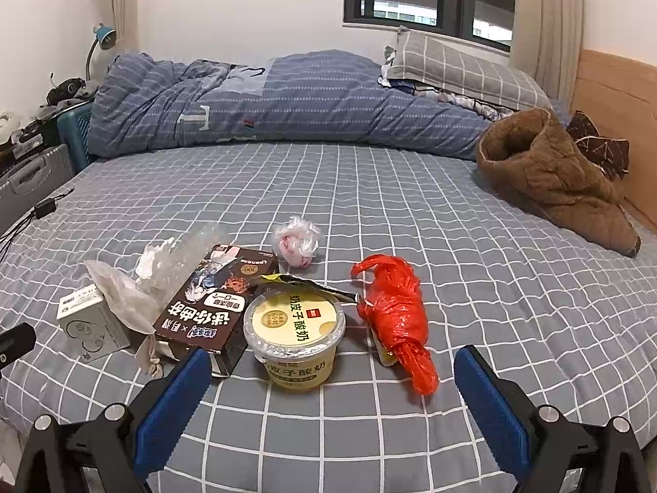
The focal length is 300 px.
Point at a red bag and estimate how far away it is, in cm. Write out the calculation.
Pixel: (399, 320)
Edges: (372, 331), (427, 320)
Span in pixels = √((427 - 372)² + (331 - 320)²) = 56 px
Physical span ≈ 5.5 cm
Distance from the camera = focal length · physical span / span in pixels = 300 · 5.5 / 56 = 29.5 cm
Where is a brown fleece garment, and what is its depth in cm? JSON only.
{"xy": [552, 178], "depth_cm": 52.2}
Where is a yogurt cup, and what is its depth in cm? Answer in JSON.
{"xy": [297, 334], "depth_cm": 23.3}
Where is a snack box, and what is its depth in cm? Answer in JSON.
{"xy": [210, 310], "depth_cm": 28.0}
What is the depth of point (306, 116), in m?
0.833
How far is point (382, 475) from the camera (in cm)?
20.2
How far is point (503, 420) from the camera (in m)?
0.069
